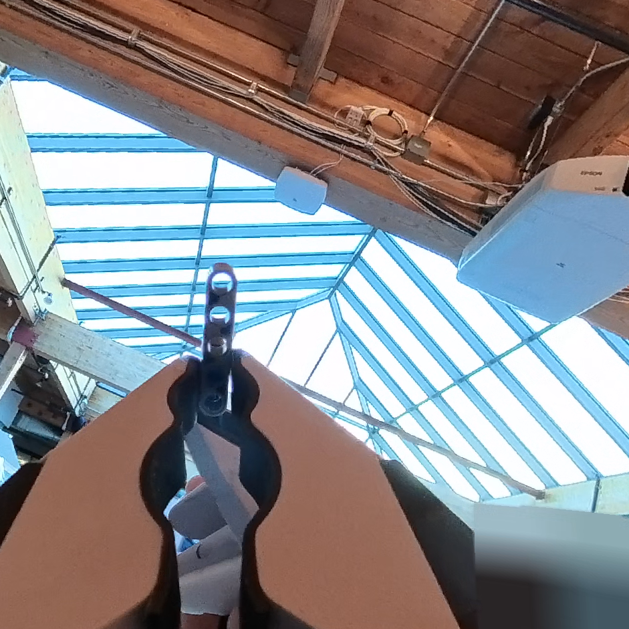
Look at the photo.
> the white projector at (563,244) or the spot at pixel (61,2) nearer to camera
The white projector at (563,244) is the nearer one.
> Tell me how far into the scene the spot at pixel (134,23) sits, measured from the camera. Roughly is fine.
Maybe 2.8 meters.
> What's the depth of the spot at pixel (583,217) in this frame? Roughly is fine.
Roughly 2.2 meters from the viewpoint.
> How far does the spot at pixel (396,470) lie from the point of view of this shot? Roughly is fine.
I'd say 0.1 meters.
